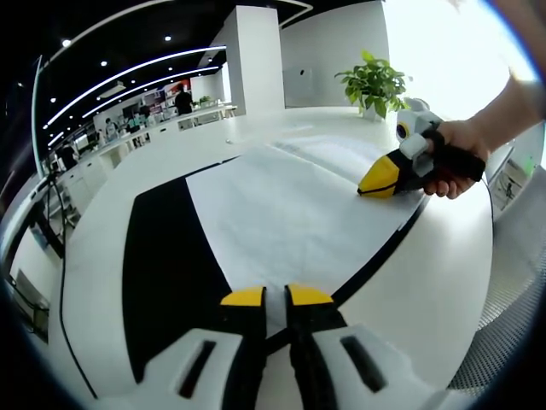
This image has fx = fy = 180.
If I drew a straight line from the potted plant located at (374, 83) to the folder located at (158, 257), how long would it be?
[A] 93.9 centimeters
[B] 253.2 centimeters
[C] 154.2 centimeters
[A]
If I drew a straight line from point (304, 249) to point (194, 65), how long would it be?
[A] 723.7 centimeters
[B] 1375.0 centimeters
[A]
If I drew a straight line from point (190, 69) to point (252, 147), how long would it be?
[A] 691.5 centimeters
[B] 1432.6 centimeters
[A]
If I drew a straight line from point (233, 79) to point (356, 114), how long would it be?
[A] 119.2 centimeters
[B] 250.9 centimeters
[B]
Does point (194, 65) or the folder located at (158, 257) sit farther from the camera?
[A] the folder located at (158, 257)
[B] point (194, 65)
[B]
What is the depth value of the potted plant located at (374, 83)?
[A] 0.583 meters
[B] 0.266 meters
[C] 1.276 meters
[A]
